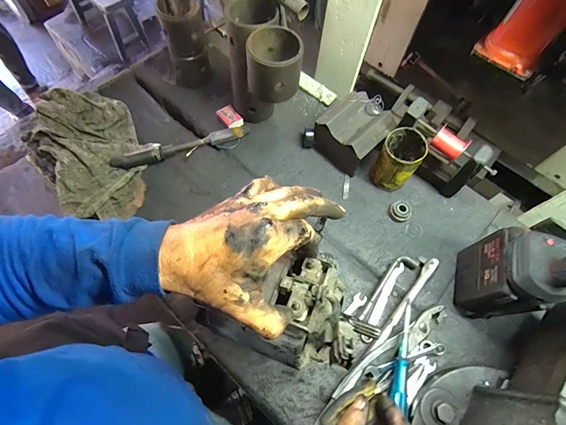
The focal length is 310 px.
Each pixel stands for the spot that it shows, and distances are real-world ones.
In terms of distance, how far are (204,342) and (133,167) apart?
376 mm

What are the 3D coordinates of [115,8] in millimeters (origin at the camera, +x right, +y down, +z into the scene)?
(-1031, -1254, 1924)

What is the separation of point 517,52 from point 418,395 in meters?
0.68

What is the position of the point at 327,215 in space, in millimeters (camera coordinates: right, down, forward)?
(43, 2, 300)

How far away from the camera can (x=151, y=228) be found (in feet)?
0.89

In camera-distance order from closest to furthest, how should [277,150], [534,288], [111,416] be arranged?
[111,416], [534,288], [277,150]

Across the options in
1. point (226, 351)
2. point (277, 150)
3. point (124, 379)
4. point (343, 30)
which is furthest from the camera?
point (343, 30)

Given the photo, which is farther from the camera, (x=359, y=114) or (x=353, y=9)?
(x=353, y=9)

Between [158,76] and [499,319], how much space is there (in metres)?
0.87

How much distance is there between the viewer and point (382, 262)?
583 millimetres

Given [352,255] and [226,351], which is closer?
[226,351]

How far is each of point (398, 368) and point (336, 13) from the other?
75.5cm

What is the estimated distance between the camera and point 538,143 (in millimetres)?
2159

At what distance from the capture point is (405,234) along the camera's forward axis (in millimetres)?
610

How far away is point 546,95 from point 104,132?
2.60 meters

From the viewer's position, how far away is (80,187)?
62.3cm

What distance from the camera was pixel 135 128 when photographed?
27.37 inches

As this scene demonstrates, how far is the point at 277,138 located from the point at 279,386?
0.48 meters

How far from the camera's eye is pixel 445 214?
631 millimetres

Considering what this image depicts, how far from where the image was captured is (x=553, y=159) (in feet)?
2.98

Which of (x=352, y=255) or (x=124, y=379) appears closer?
(x=124, y=379)

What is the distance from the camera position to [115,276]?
0.794ft

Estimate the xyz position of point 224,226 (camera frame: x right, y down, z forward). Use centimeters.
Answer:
(-4.8, 1.1, 25.6)
